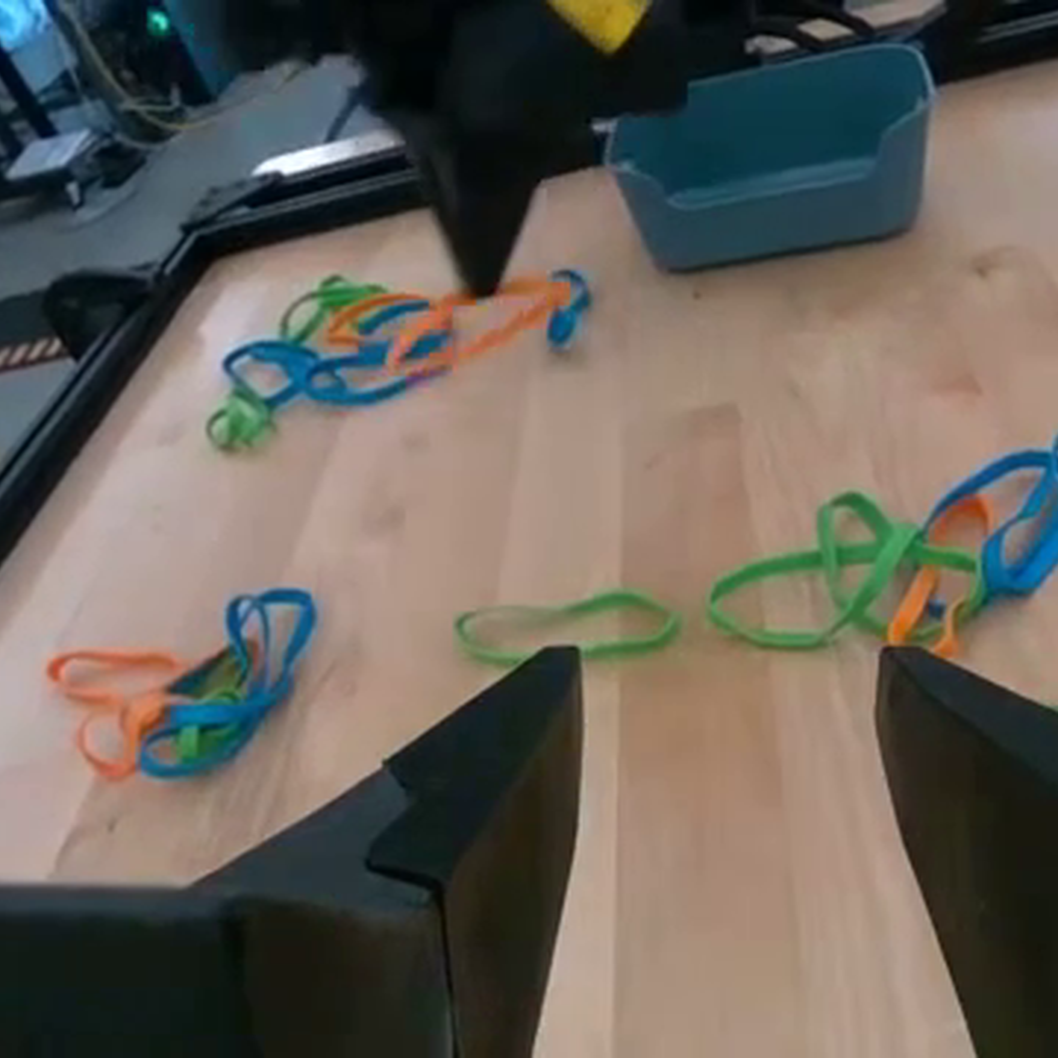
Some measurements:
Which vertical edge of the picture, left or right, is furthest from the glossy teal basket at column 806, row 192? Left
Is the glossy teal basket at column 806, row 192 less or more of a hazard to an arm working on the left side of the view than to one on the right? Less
